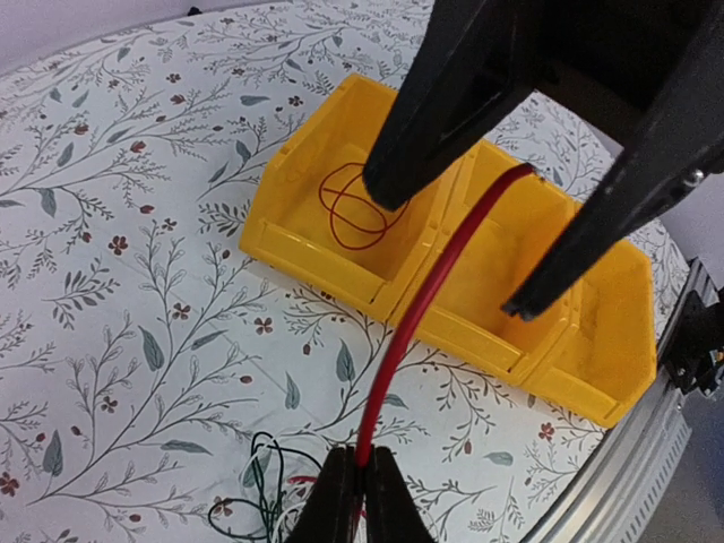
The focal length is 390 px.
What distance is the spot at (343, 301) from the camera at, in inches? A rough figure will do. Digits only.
11
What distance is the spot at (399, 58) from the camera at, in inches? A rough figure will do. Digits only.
19
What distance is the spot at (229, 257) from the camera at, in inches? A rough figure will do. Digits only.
11
